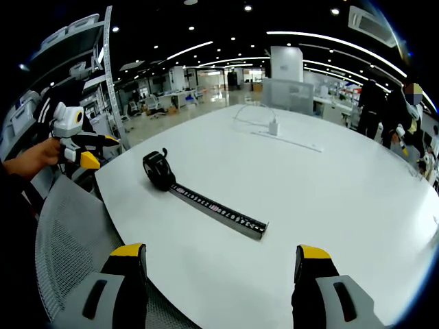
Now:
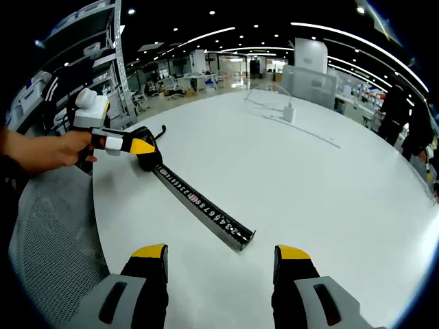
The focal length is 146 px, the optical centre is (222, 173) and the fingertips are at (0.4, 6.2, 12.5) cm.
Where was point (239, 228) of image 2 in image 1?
[256, 223]
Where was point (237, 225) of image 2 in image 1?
[254, 222]
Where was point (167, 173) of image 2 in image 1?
[184, 191]
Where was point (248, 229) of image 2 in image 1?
[262, 222]
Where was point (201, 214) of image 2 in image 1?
[224, 218]
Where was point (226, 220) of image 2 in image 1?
[244, 219]
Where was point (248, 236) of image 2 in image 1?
[263, 227]
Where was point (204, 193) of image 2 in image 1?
[220, 203]
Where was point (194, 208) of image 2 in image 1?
[217, 216]
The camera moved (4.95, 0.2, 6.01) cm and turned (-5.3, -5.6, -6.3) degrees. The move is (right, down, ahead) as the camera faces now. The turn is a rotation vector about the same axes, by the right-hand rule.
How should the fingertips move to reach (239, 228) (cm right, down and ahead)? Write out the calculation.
In image 1: (256, 223)
Lens distortion: too large to triangulate
Depth by eye ~ 17.0 cm
Right of the camera ~ 2.1 cm
Down from the camera ~ 6.7 cm
Offset = (right, down, depth) - fingertips = (2.1, 6.7, 17.0) - (0.4, 6.2, 12.5) = (1.7, 0.5, 4.5) cm
Would the fingertips close on that exact spot? no
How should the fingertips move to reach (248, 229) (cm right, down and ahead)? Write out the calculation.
In image 1: (262, 222)
Lens distortion: too large to triangulate
Depth by eye ~ 16.7 cm
Right of the camera ~ 3.3 cm
Down from the camera ~ 6.8 cm
Offset = (right, down, depth) - fingertips = (3.3, 6.8, 16.7) - (0.4, 6.2, 12.5) = (2.9, 0.6, 4.2) cm
Would the fingertips close on that exact spot? no
